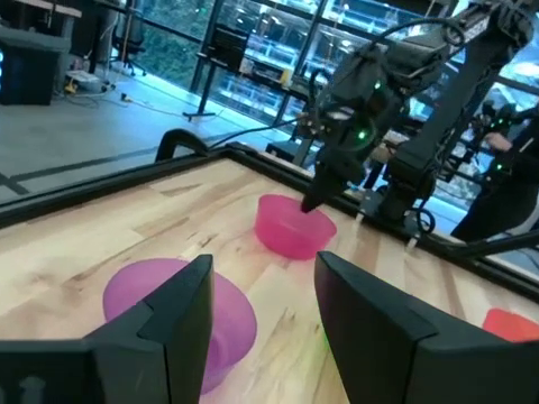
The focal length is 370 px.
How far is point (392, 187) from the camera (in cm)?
70.0
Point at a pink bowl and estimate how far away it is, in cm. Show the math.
Pixel: (294, 231)
Edges: (257, 211), (324, 245)
Span in pixels = sqrt((324 - 257)^2 + (245 - 211)^2) = 75 px
Real span ≈ 10.3 cm
Depth = focal length * real span / span in pixels = 370 * 10.3 / 75 = 50.8 cm
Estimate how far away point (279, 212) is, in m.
0.52
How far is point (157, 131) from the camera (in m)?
3.86
